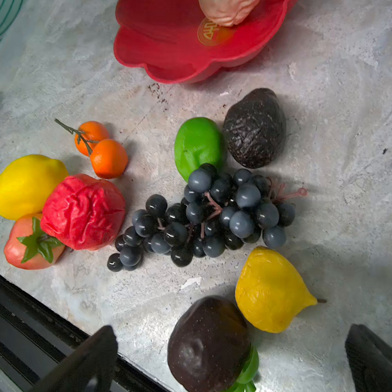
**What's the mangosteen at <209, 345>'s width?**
5.1 cm

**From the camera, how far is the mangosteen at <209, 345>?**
15.0 cm

